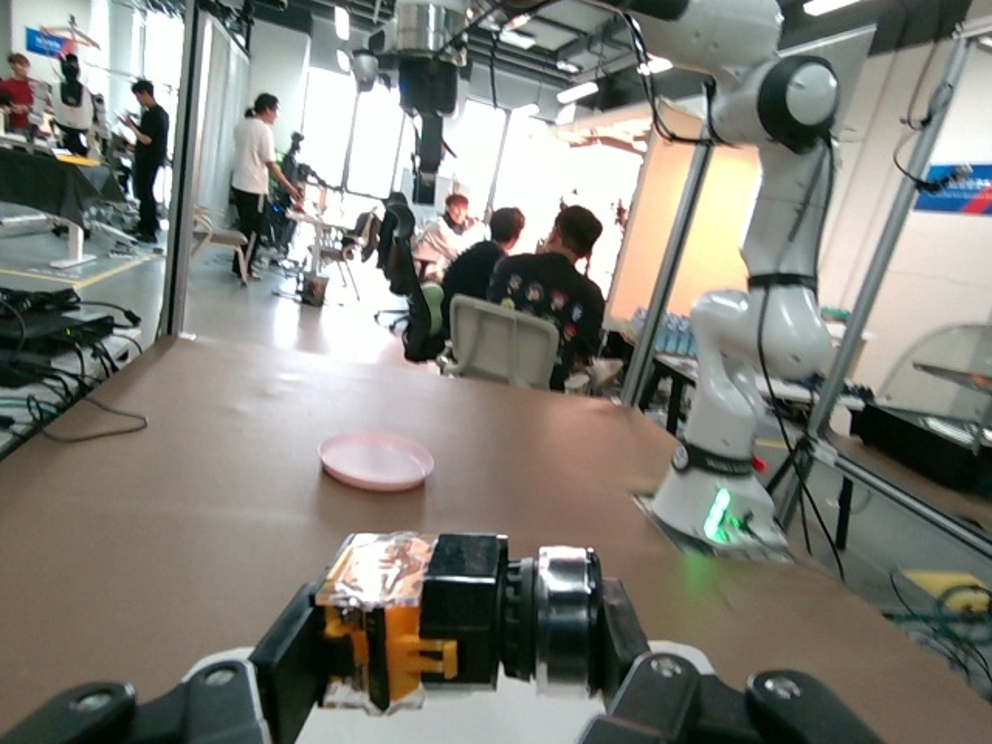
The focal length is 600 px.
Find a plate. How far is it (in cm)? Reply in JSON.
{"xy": [377, 461], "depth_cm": 98.5}
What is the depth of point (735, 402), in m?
0.966
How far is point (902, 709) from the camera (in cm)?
68.1
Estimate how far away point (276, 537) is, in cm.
73.5
